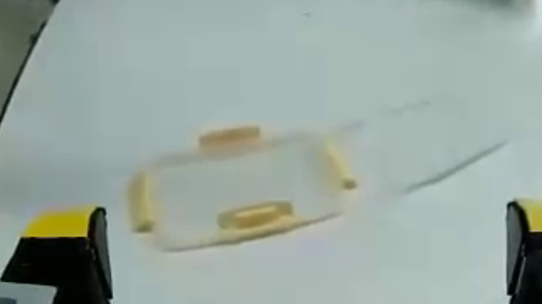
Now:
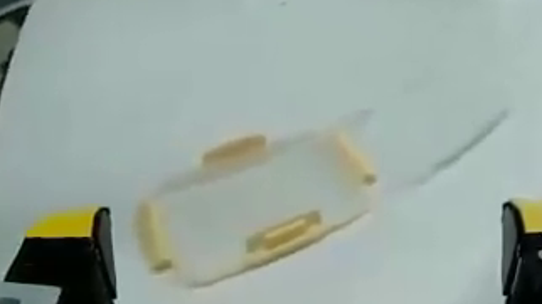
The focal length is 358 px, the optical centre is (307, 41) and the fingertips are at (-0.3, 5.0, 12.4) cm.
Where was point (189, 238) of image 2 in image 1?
[173, 208]
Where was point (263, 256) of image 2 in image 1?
[237, 233]
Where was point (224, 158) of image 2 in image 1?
[218, 143]
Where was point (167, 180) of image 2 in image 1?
[164, 156]
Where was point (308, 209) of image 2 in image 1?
[283, 199]
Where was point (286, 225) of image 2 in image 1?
[258, 209]
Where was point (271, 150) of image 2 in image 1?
[263, 143]
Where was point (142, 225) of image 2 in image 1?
[134, 191]
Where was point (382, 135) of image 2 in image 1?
[375, 145]
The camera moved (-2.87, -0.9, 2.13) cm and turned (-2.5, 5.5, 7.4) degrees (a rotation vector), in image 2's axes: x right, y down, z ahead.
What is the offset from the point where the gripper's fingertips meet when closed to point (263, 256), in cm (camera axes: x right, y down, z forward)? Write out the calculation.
Same point in image 1: (237, 233)
Lens distortion: significant, but it mostly cancels in the depth
With the camera's turn undone = (237, 233) rotated by (2.5, -5.5, -7.4) degrees = (227, 226)
Shift in x = 227 − 263 = -36 px
Pixels from centre = 227 − 307 = -80 px
Depth = (focal length × move right − pixels from centre × move ahead) ÷ shift = (358 × (-2.87) − (-80) × 2.13) ÷ (-36) = (-1027.46 − (-170.4)) ÷ (-36) = -857.06 ÷ (-36) = 23.8 cm
Right of the camera ≈ -3.4 cm
Down from the camera ≈ 16.5 cm
Offset = (right, down, depth) − fingertips = (-3.4, 16.5, 23.8) − (-0.3, 5.0, 12.4) = (-3.1, 11.5, 11.4) cm
Is that point where the fingertips would close? no
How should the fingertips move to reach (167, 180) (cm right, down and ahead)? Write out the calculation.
Same point in image 1: (164, 156)
Lens distortion: too large to triangulate
Depth by eye ≈ 29.8 cm
Right of the camera ≈ -13.0 cm
Down from the camera ≈ 13.0 cm
Offset = (right, down, depth) − fingertips = (-13.0, 13.0, 29.8) − (-0.3, 5.0, 12.4) = (-12.7, 8.0, 17.4) cm
Is that point where the fingertips would close? no
